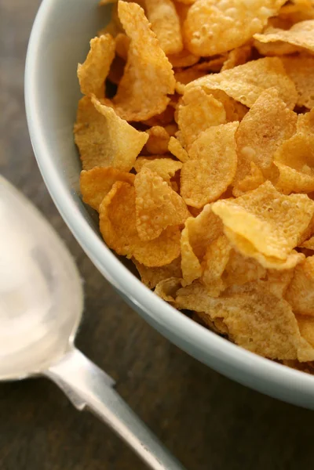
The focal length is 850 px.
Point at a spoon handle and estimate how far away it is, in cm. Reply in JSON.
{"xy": [108, 406], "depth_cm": 23.7}
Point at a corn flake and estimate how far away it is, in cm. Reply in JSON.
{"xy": [251, 81], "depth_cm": 23.2}
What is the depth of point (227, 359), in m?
0.191
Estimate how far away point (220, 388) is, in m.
0.254
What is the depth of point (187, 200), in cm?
21.9
